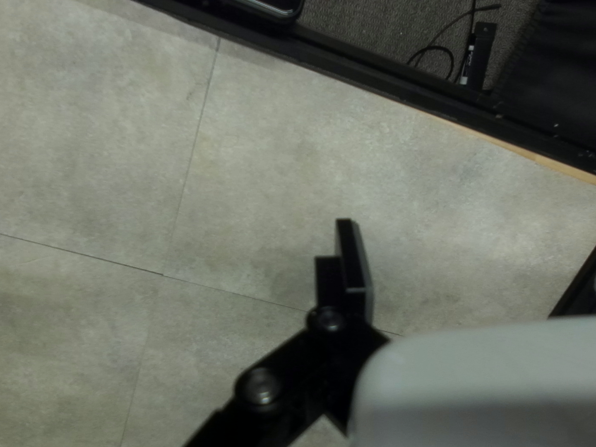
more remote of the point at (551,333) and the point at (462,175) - The point at (462,175).
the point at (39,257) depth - 12.5 inches.
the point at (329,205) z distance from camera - 12.0 inches.
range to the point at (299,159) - 11.5 inches.
